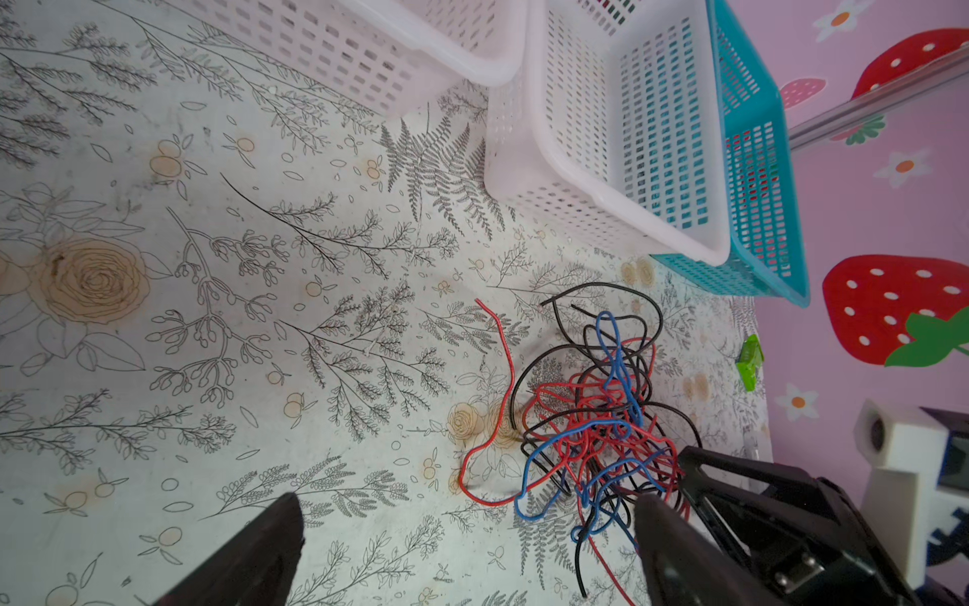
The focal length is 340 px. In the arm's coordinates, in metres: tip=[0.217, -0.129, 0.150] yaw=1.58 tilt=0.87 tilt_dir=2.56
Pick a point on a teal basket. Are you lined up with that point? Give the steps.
Teal basket: pixel (765, 270)
Where the gripper would land if it went straight down: (346, 445)
Gap right in the picture ≈ 0.406 m
Gap up in the picture ≈ 0.151 m
Picture right, in the arm's axes = (cos(yaw), sin(yaw)) = (cos(1.58), sin(1.58)) = (-0.009, 1.000)
Picture up, in the arm's axes = (-sin(yaw), cos(yaw)) = (-1.000, -0.009)
Move = gap right × picture right + gap up × picture up = 0.406 × (-0.009, 1.000) + 0.151 × (-1.000, -0.009) = (-0.155, 0.405) m
New position = tip + move = (0.217, -0.129) + (-0.155, 0.405) = (0.062, 0.276) m
Distance to move = √((-0.155)² + 0.405²) = 0.434 m
Lined up (within 0.02 m)? 0.434 ≥ 0.02, so no
